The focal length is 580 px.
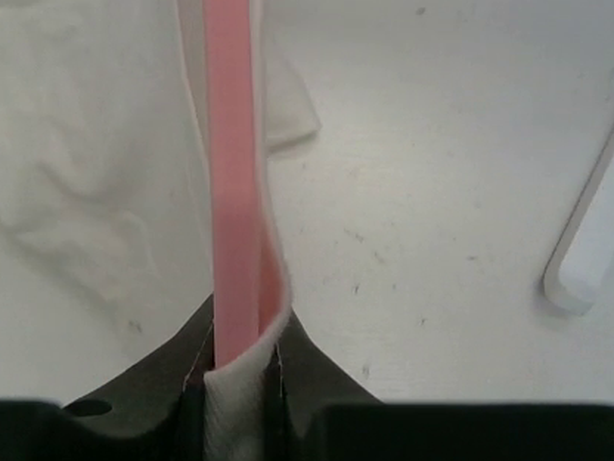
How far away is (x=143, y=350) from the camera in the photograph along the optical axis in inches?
15.26

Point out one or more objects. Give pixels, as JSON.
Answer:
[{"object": "hanger", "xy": [232, 99]}]

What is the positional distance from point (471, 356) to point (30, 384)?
305mm

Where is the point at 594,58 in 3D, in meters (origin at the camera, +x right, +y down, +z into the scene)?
(0.203, -0.122, 0.421)

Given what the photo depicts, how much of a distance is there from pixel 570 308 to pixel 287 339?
33.2 centimetres

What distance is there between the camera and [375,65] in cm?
40.8

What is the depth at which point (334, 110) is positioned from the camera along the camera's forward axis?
404mm

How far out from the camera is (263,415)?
0.298 ft

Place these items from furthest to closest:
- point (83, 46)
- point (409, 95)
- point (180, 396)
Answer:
point (409, 95) > point (83, 46) > point (180, 396)

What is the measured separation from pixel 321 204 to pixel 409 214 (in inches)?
2.44

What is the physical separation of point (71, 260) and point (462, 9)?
12.71 inches

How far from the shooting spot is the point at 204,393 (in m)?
0.092

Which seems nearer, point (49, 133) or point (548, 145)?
point (49, 133)

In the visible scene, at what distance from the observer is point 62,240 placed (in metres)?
0.384

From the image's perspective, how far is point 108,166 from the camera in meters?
0.385

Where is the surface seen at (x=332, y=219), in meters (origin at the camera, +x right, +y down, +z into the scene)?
(0.017, -0.007, 0.402)

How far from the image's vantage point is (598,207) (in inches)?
15.72

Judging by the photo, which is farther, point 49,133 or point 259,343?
point 49,133
